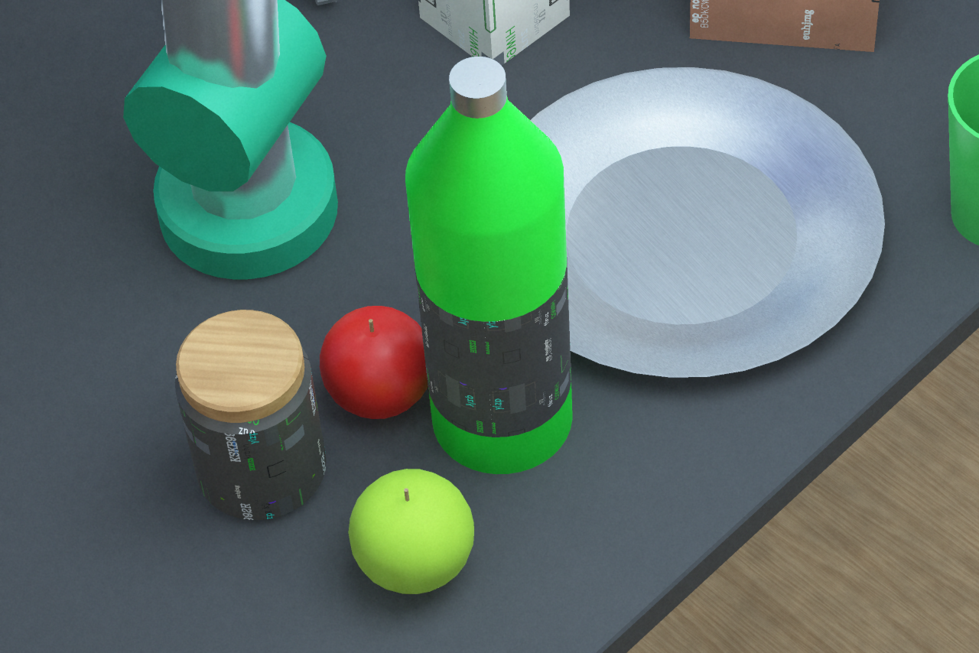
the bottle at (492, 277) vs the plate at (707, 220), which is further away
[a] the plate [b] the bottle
[a]
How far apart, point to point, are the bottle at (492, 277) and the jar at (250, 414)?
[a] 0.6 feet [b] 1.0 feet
[a]
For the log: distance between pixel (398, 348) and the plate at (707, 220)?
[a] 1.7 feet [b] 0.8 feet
[b]
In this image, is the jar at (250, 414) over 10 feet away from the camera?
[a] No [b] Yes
[a]
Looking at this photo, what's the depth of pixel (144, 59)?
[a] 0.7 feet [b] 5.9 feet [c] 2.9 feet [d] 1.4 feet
[b]
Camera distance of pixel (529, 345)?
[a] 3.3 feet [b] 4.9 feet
[b]
